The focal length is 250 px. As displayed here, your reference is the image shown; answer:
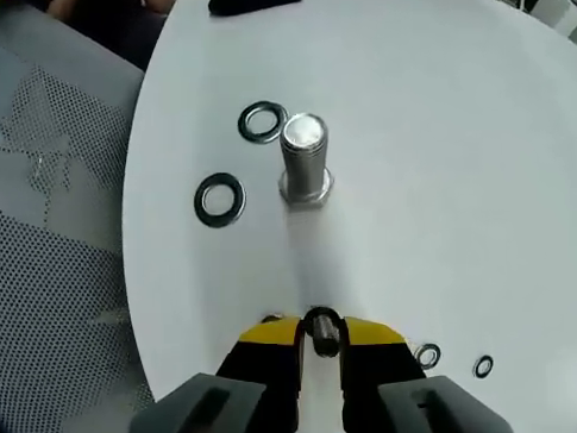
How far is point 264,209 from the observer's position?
15.7 centimetres

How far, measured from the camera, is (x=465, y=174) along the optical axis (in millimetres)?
151

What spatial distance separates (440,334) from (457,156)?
0.426 ft

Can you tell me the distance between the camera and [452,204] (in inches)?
5.78

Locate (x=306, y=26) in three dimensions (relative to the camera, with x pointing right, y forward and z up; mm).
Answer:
(13, 197, 188)

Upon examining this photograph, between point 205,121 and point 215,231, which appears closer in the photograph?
point 215,231

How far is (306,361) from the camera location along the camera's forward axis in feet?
0.438

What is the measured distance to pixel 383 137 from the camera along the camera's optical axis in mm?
162

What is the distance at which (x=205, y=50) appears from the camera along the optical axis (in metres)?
0.200

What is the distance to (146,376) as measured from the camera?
0.449ft

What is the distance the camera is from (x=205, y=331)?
5.61 inches

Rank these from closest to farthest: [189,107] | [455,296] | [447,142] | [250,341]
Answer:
[250,341], [455,296], [447,142], [189,107]

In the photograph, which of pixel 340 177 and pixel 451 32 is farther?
pixel 451 32

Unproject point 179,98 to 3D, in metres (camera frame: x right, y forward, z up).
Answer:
(-0.098, 0.186, 0.101)

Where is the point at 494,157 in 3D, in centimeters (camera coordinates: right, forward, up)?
(16.8, 15.1, 4.8)

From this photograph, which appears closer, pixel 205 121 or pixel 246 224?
pixel 246 224

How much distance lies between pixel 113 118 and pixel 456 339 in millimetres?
338

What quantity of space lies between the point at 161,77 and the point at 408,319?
0.952 feet

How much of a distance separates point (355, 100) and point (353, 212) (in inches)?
3.45

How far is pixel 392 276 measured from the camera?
14.1cm

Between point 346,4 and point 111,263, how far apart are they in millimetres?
358

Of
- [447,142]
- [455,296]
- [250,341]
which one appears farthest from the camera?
[447,142]

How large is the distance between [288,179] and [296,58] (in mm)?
128
